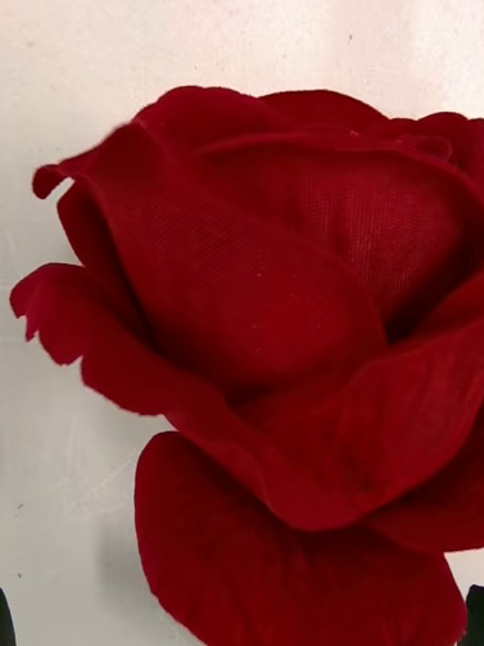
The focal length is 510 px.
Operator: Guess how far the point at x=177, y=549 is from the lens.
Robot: About 66 millimeters.
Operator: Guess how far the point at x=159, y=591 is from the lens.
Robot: About 61 millimeters.
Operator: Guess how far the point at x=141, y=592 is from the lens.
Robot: About 129 millimeters.
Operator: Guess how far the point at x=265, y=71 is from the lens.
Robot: About 106 millimeters.
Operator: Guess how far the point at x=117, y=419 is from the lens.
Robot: About 119 millimeters.
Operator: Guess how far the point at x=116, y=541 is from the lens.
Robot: About 125 millimeters.
